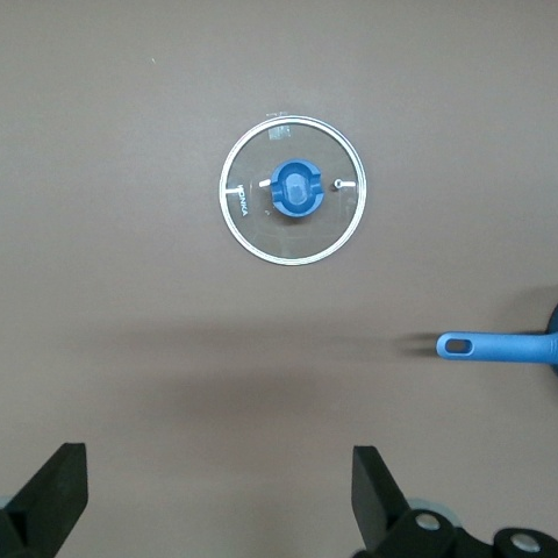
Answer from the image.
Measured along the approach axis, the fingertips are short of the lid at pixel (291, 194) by 328mm.
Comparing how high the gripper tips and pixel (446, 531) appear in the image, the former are higher.
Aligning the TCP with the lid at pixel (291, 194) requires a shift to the right.
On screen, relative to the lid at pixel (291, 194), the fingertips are lower.
